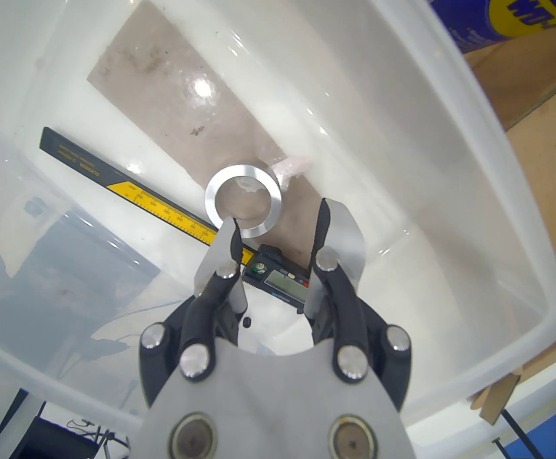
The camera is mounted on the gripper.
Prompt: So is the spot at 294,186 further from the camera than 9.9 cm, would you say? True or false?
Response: true

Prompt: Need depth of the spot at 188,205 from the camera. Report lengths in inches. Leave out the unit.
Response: 5.8

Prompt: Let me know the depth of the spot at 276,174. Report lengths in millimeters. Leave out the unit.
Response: 139

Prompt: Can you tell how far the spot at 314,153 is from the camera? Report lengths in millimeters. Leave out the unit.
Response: 134

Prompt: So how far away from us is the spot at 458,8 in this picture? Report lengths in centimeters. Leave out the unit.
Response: 6.7

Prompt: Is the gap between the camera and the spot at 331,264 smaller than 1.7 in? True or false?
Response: false

